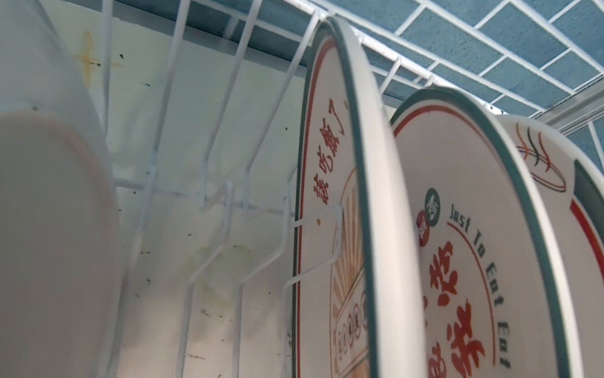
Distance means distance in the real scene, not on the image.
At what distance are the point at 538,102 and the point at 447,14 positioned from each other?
0.768 ft

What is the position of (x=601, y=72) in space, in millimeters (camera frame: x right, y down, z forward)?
(369, -138, 384)

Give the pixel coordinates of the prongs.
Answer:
(228,193)

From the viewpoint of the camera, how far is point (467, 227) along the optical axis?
13.5 centimetres

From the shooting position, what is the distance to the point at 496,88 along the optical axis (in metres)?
0.401

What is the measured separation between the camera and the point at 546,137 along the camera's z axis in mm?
132

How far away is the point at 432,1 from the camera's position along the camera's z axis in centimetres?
29.0

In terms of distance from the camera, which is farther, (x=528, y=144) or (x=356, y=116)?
(x=528, y=144)

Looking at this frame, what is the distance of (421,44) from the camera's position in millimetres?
334

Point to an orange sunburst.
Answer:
[351,251]

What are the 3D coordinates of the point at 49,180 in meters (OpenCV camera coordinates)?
(-0.066, -0.001, 0.114)

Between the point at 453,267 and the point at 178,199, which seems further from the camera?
the point at 178,199

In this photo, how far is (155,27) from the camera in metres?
0.280

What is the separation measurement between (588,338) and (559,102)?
436mm

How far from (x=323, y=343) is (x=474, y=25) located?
0.294m

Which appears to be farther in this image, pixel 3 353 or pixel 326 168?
pixel 326 168

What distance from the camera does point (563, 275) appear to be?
0.221 ft

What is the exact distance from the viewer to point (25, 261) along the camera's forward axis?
0.105 meters

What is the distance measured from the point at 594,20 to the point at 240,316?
0.405 meters
